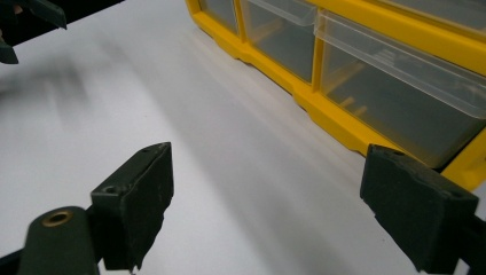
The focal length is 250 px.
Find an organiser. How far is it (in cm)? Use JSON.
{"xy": [415, 96], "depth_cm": 15.5}
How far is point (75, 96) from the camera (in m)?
0.34
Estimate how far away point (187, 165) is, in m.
0.24
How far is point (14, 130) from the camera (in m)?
0.32
